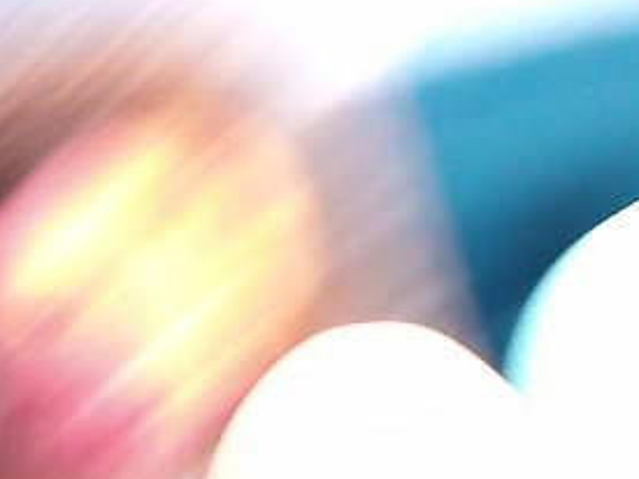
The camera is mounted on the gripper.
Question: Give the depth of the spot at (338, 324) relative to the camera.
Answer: Approximately 34.0 cm.

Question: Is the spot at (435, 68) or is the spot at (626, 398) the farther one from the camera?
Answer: The spot at (435, 68).

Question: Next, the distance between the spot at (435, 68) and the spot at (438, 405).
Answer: Approximately 30.4 cm.

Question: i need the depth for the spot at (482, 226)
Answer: Approximately 37.1 cm.

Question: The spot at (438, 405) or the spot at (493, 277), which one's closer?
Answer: The spot at (438, 405).

